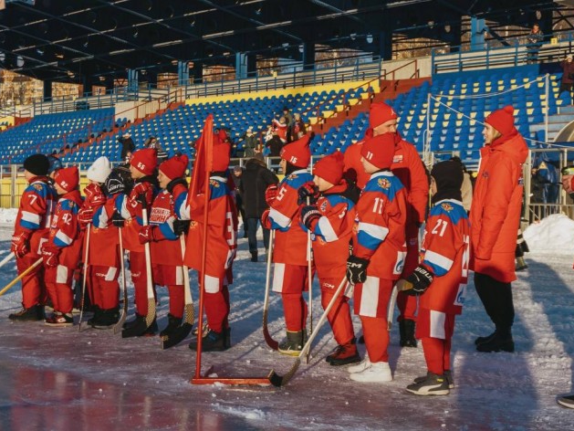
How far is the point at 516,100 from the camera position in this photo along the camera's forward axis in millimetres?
26317

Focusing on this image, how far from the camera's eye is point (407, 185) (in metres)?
7.34

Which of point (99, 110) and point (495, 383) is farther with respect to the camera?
point (99, 110)

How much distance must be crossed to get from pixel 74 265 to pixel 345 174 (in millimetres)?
3177

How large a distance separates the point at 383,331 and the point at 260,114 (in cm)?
2864

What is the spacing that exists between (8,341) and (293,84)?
2965cm

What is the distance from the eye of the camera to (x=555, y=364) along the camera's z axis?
6.65 meters

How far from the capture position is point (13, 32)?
4534cm

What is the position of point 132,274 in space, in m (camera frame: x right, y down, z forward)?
(-1.49, 0.57, 8.32)

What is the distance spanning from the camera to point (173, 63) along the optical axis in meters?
45.8

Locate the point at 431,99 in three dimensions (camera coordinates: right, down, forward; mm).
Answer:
(4821, -3891, 28536)

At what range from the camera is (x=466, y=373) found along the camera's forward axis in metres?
6.43

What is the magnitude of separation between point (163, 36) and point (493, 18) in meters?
16.8

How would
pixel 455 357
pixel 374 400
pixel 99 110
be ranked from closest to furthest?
pixel 374 400, pixel 455 357, pixel 99 110

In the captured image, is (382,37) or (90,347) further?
(382,37)

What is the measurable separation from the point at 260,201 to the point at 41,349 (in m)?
7.92

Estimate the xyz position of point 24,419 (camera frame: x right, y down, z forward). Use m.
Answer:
(-1.52, 1.18, 5.00)

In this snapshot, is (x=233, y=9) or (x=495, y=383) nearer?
(x=495, y=383)

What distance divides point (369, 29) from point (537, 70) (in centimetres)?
892

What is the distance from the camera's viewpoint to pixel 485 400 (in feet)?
18.2

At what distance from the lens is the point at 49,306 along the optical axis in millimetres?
9811

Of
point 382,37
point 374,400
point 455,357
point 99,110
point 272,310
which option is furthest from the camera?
point 99,110

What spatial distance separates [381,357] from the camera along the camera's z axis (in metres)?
6.13
